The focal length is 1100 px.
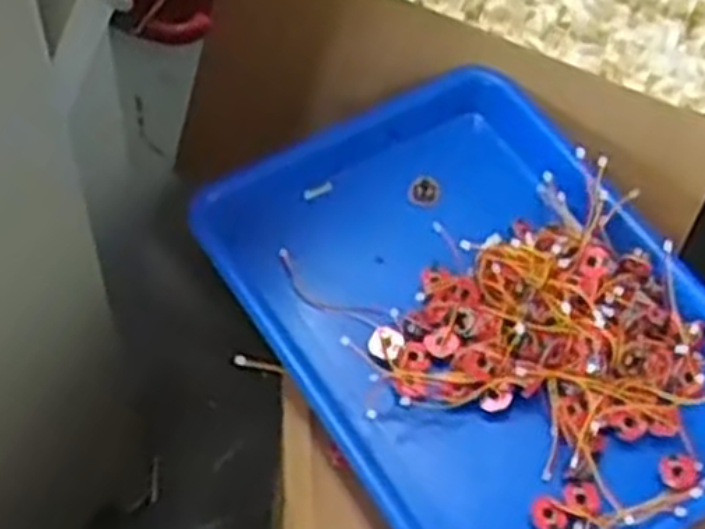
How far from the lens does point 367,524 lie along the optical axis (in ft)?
2.02

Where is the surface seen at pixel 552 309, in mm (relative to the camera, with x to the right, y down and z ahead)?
(119, 27, 658)

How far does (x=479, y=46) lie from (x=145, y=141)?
20.20 inches

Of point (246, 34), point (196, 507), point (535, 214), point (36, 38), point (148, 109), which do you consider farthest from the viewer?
point (148, 109)

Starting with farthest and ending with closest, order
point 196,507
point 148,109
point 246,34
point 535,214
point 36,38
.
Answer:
point 148,109 > point 196,507 > point 246,34 > point 535,214 > point 36,38

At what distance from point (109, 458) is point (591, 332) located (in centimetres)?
46.4

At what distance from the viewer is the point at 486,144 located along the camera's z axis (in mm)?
769

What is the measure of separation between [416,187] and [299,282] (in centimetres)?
10.6

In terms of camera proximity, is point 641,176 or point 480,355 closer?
point 480,355

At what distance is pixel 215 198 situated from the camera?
0.69 meters

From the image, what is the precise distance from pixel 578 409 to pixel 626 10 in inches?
21.96

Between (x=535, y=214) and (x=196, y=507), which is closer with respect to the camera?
(x=535, y=214)

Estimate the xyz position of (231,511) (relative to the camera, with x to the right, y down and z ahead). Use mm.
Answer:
(-106, 216, 953)

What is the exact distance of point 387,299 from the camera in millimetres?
693

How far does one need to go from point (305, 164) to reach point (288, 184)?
0.03m

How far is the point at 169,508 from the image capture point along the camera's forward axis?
94.4cm

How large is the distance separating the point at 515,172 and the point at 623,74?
1.090 ft

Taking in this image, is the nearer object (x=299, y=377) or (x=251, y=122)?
(x=299, y=377)

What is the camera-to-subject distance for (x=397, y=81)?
2.708ft

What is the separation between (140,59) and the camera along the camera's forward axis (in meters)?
1.24

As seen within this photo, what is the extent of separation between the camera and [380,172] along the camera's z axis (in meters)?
0.75

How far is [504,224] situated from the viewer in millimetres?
730

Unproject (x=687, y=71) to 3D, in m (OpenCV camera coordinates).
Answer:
(0.298, -0.171, 0.992)
